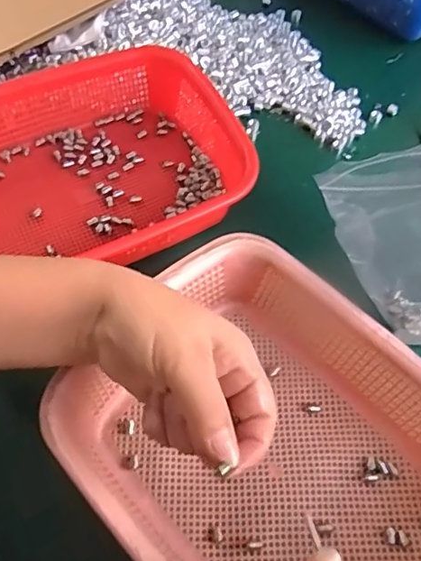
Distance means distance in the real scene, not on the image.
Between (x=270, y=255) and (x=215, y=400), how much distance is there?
0.526 ft

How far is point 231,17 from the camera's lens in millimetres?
661

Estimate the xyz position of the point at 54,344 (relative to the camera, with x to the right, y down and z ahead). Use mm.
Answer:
(-93, 37, 311)

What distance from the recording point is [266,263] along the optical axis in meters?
0.413

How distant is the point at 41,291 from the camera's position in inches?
12.00

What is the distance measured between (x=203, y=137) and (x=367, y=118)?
19.2cm

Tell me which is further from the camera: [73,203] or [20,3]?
[20,3]

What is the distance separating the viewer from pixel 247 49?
2.046 ft

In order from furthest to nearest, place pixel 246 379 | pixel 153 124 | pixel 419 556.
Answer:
pixel 153 124 > pixel 419 556 > pixel 246 379

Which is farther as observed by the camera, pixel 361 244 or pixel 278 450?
pixel 361 244

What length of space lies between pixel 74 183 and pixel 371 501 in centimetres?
38.0

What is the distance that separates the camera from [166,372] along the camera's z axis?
27.9 centimetres

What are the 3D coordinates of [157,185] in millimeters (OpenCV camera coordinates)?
(-53, -95, 516)

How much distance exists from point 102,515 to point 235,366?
0.120 meters

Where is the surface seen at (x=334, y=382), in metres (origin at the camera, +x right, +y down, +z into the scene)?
(0.100, 0.082, 0.435)

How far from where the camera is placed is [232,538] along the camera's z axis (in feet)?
1.253

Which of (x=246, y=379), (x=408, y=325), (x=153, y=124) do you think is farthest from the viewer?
(x=153, y=124)

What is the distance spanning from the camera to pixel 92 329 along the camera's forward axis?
1.000ft

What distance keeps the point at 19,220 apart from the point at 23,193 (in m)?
0.032

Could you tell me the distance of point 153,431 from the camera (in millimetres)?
307

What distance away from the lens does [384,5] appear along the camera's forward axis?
0.646 m

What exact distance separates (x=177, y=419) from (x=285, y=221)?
35.3 centimetres

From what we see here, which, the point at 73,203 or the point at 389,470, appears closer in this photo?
the point at 389,470
